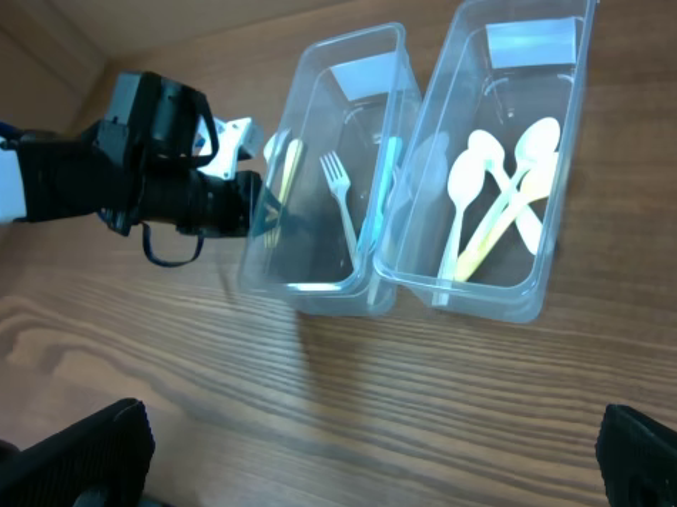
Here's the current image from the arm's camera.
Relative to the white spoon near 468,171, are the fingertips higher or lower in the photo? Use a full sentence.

The fingertips are lower in the photo.

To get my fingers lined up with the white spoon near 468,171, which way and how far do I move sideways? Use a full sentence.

The lateral move that lines the hand up with the white spoon near 468,171 is 0.095 meters to the right.

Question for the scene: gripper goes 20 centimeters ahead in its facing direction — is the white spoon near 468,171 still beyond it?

Yes.

